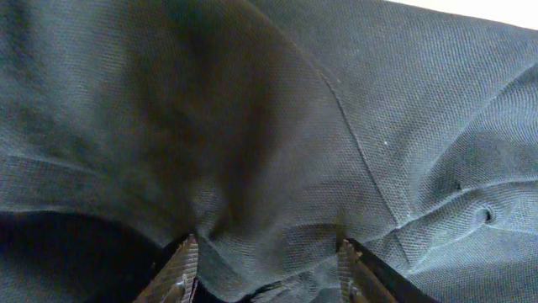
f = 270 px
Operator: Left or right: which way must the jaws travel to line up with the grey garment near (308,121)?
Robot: right
